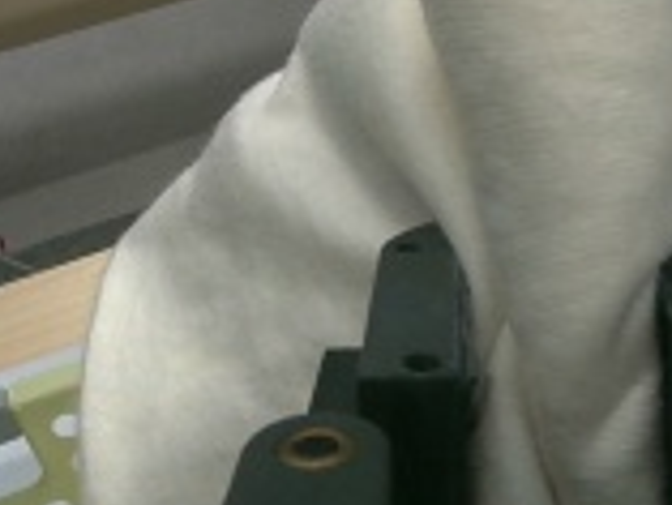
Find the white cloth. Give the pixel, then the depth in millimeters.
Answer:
(567, 44), 83 millimeters

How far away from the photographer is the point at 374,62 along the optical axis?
0.104 metres

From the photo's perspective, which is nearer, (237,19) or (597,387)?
(597,387)

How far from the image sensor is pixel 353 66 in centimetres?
10.9

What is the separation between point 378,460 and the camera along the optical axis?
0.224 feet

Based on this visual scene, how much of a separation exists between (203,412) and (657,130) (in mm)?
84

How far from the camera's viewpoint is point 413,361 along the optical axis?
0.258ft

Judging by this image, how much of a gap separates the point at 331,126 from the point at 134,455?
0.064 meters

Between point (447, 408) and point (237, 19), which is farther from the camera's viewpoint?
point (237, 19)

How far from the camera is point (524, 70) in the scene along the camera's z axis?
84 millimetres

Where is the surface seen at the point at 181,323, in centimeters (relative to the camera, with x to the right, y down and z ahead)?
(-2.3, 1.1, 15.1)

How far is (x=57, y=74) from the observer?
2.320 metres

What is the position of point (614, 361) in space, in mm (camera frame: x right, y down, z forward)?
(27, 11, 87)

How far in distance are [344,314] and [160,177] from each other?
1785 millimetres

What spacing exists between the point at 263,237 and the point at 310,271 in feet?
0.034

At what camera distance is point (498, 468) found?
0.093 m

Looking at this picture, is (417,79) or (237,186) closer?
(417,79)

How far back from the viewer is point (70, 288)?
1.674 ft
